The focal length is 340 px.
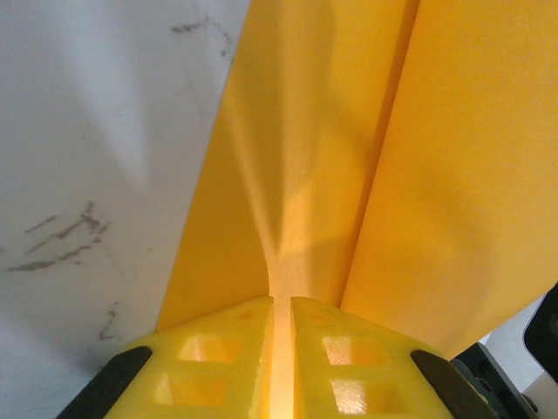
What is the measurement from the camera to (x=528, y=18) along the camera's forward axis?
73 mm

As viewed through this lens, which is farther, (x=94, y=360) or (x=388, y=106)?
(x=388, y=106)

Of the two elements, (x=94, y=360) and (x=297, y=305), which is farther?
(x=297, y=305)

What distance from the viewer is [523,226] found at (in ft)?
0.274

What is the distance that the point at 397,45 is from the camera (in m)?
0.085

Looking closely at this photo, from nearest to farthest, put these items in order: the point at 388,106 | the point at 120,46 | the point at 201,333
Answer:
the point at 120,46 → the point at 201,333 → the point at 388,106

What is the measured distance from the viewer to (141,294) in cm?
6.3

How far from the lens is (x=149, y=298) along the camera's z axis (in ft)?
0.210

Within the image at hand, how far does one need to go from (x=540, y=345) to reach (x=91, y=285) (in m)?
0.181

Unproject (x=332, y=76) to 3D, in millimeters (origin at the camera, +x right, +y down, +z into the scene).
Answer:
(12, -28, 73)

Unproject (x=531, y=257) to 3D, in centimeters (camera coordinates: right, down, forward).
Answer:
(6.4, 1.3, 8.5)

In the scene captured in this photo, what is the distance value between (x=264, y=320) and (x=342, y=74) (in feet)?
0.188

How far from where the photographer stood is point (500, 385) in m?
0.154

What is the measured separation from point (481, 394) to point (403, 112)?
0.135 m

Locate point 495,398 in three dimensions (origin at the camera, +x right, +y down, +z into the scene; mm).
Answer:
(97, 84, 150)

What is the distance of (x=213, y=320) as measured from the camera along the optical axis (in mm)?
75

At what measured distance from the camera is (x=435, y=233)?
0.311 feet

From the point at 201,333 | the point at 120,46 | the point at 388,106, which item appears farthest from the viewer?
the point at 388,106

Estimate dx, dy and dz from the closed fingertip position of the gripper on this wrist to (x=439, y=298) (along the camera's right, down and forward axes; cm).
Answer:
(4.6, -0.3, 0.4)

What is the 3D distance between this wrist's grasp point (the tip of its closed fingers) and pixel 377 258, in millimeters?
35

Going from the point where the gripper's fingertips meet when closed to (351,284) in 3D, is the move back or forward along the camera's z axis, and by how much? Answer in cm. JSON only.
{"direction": "forward", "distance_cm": 1.9}

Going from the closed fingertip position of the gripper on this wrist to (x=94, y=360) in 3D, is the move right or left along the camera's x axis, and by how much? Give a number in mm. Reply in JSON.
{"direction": "left", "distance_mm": 34}

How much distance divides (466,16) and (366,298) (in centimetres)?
8.3

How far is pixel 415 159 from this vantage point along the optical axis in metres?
0.093

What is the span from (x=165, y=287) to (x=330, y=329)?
3.5 cm

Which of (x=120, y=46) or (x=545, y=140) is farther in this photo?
(x=545, y=140)
